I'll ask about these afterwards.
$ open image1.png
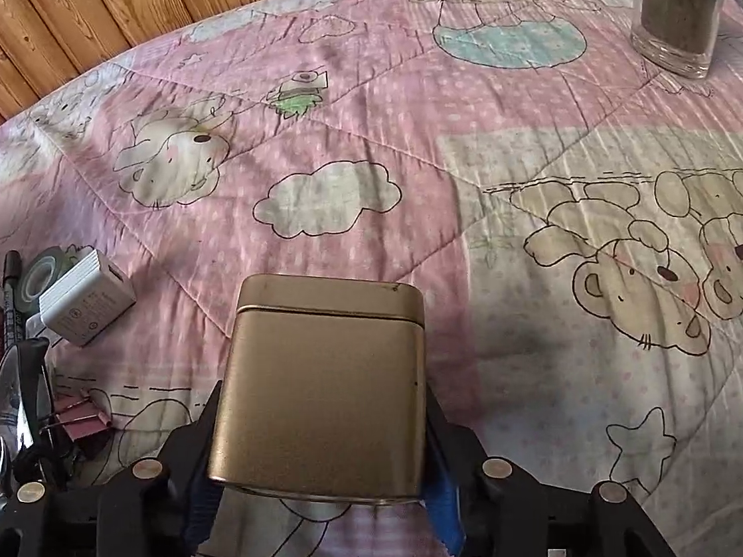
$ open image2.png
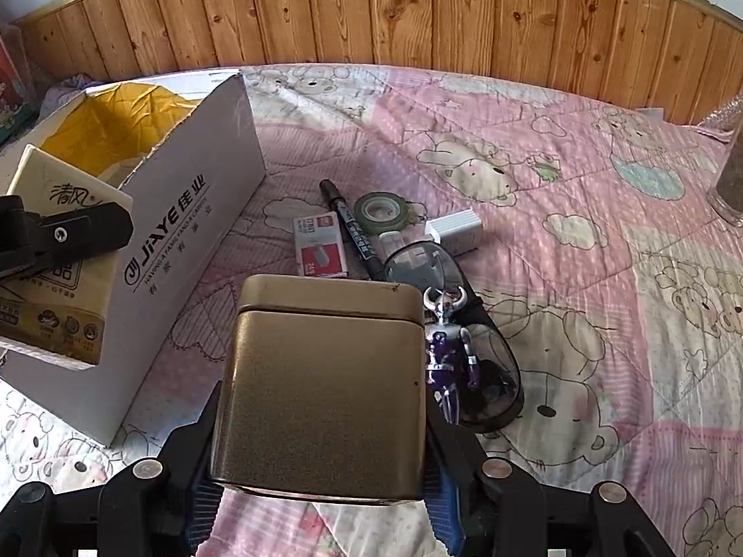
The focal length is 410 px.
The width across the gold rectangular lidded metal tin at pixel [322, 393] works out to 4 centimetres.
